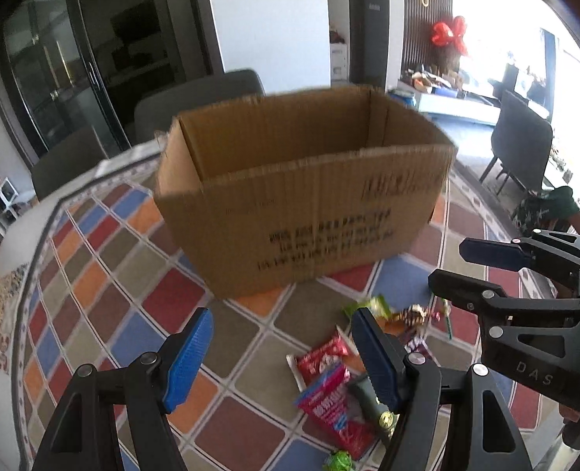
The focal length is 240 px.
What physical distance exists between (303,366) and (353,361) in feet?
0.167

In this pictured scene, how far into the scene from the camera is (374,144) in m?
0.275

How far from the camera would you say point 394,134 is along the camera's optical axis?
0.762 ft

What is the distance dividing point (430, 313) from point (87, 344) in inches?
16.43

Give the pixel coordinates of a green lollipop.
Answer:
[337,463]

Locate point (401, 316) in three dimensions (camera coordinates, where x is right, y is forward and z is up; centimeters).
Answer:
(10.9, 20.5, -7.7)

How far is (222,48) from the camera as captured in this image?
35.17 inches

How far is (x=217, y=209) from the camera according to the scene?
141 mm

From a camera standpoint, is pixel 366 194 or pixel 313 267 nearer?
pixel 366 194

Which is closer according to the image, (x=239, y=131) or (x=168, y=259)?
(x=239, y=131)

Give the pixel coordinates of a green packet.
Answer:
[374, 306]

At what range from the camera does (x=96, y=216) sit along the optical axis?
1.165ft

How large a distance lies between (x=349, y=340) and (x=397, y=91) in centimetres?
40.5

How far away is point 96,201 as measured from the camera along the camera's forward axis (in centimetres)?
38.8

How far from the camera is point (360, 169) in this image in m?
0.143

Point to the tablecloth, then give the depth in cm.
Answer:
(101, 296), 24.8 cm

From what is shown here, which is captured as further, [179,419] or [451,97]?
[451,97]

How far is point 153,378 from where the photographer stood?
0.200 ft

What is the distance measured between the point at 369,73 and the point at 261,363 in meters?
3.422

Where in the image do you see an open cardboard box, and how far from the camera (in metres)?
[304,202], 0.155 metres

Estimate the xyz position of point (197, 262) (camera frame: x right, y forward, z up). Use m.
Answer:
(-0.072, 0.176, -0.020)
